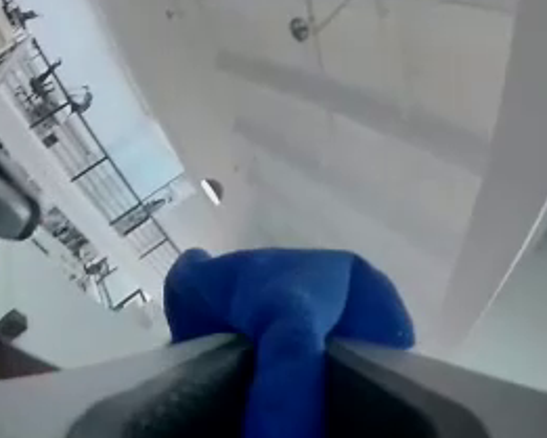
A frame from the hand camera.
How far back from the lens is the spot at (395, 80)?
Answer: That's 244.0 cm.
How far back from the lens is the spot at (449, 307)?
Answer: That's 158.4 cm.
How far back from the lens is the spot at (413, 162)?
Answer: That's 286.0 cm.
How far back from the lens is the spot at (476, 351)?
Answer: That's 222.2 cm.
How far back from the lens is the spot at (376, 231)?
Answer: That's 413.1 cm.
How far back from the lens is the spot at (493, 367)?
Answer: That's 211.1 cm.
